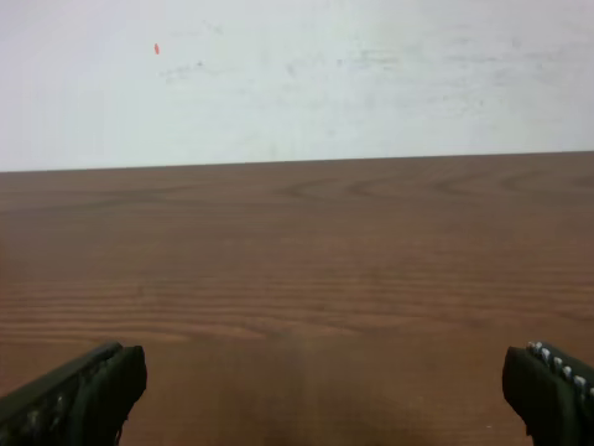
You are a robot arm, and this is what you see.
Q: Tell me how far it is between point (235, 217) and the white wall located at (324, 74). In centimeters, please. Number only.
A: 23.6
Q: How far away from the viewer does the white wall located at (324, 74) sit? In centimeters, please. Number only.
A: 55.2
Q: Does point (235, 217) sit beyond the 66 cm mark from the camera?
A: no
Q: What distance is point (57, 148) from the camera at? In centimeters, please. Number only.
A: 62.1
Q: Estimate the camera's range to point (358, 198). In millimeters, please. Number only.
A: 506
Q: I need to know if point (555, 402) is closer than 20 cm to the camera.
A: yes
